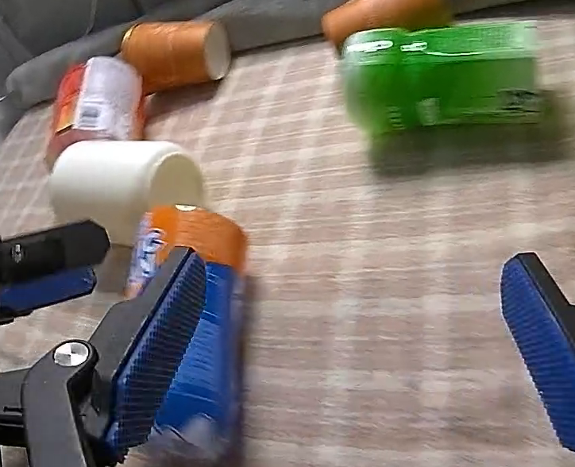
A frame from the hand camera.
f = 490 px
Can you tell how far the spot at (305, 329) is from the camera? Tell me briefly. From the lens, the spot at (305, 329) is about 26.0 centimeters away.
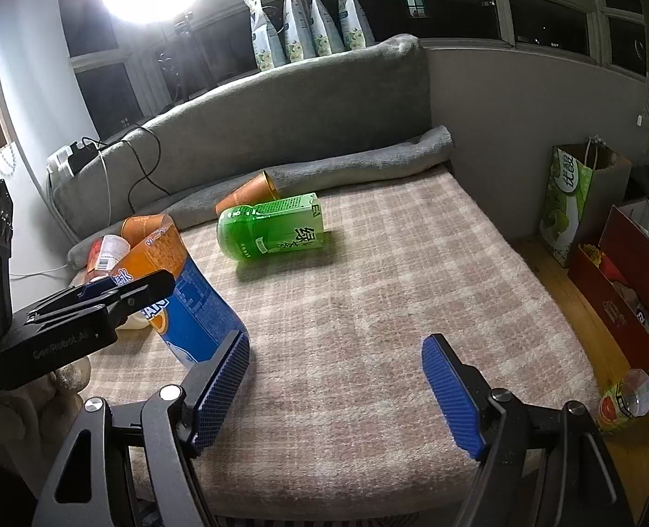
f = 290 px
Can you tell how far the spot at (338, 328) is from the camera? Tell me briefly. From the lens, the spot at (338, 328) is about 24.5 centimeters away.
